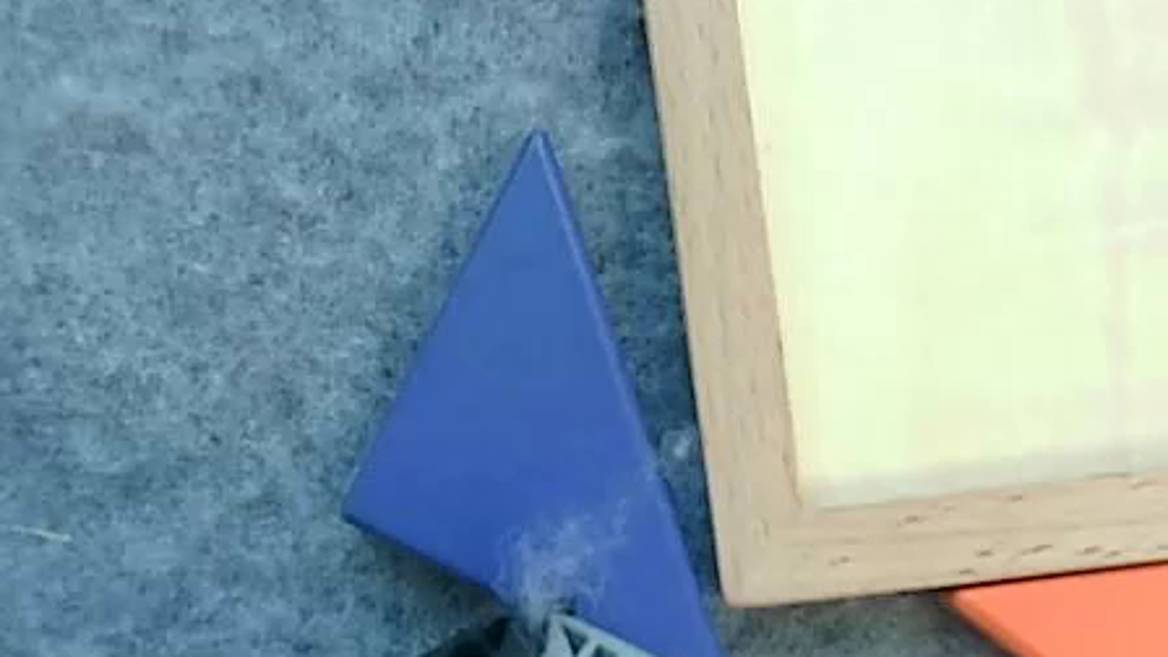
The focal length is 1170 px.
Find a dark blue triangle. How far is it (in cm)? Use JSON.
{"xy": [522, 423], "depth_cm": 12.2}
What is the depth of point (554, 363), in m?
0.122
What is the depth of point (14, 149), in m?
0.136
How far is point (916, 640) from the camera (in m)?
0.126
